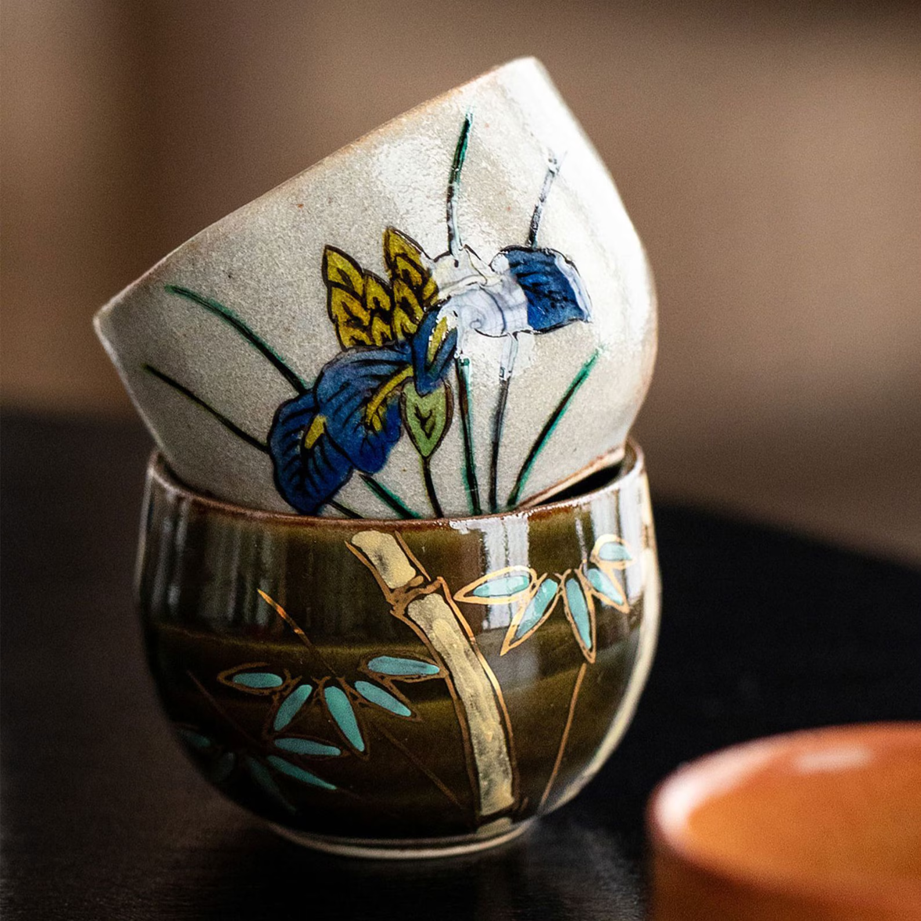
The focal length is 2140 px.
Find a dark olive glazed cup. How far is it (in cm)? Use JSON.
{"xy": [399, 657], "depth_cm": 25.9}
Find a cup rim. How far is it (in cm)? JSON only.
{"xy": [294, 518], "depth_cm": 26.0}
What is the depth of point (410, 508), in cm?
26.1
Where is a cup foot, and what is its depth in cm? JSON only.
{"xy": [408, 842], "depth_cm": 27.2}
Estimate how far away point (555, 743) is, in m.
0.270
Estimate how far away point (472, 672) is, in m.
0.261
